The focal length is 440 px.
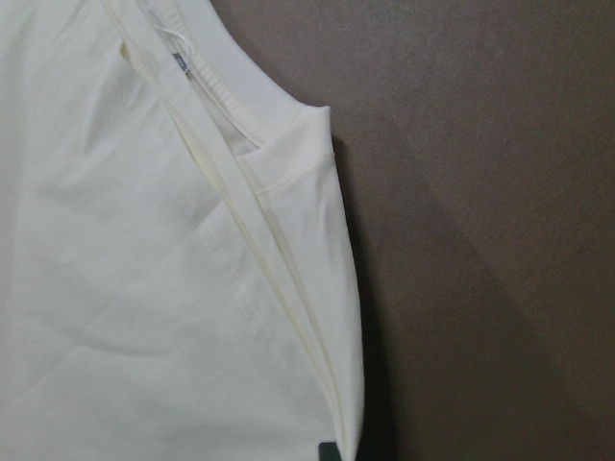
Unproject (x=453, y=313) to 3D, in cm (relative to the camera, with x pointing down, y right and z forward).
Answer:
(3.3, 5.6, 17.2)

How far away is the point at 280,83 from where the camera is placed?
0.691 ft

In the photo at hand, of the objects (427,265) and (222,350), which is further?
(222,350)

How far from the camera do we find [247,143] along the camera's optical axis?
0.688 ft

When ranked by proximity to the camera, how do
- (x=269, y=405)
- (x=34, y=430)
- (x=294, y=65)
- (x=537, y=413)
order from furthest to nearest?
(x=34, y=430) > (x=294, y=65) > (x=269, y=405) > (x=537, y=413)

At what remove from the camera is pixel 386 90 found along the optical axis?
0.192 metres

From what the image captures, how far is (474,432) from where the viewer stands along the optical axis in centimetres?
16.4

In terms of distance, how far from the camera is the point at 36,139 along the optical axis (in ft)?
0.846

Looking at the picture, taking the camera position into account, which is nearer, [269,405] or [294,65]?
[269,405]

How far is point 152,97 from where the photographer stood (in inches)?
9.14

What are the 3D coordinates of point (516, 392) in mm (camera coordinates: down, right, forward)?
(59, 76, 161)

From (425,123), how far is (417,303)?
2.93 inches

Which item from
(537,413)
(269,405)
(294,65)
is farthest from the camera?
(294,65)

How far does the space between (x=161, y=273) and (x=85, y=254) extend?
0.169 feet

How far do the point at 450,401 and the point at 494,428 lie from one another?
0.017 m

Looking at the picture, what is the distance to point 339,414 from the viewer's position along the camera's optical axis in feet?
0.520

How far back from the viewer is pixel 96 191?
0.779 feet

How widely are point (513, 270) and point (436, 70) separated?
0.087 m

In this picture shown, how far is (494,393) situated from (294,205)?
0.106m

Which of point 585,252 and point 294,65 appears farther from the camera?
point 294,65

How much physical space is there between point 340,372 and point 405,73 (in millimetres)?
126

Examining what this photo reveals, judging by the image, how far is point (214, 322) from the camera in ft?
0.661

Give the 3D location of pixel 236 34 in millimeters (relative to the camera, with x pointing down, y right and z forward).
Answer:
(-98, -36, 222)
